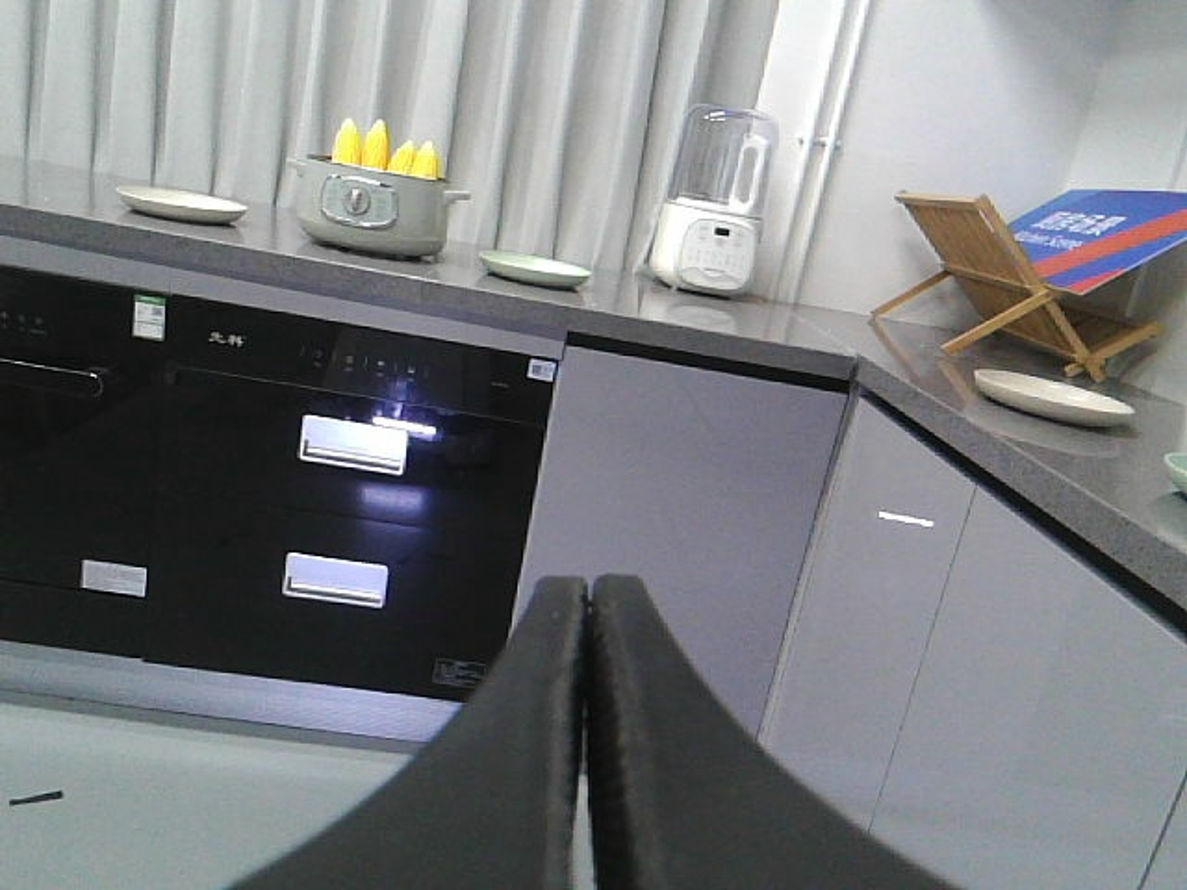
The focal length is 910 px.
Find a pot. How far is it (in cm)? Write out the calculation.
Position in the image: (360, 208)
Endpoints: (300, 195), (445, 224)
Size in pixels = sqrt((445 - 300)^2 + (224 - 195)^2) = 148 px
Real size ≈ 23.4 cm
Distance = focal length * real size / size in pixels = 910 * 23.4 / 148 = 143.9 cm
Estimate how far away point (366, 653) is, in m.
1.560
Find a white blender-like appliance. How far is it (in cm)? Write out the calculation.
Position in the image: (711, 214)
Endpoints: (697, 289), (729, 110)
Size in pixels = sqrt((729 - 697)^2 + (289 - 110)^2) = 182 px
Real size ≈ 35.8 cm
Distance = focal length * real size / size in pixels = 910 * 35.8 / 182 = 179.0 cm
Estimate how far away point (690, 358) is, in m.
1.431
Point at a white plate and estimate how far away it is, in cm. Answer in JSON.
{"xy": [1041, 397], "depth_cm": 117.0}
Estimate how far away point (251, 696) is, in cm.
157.5
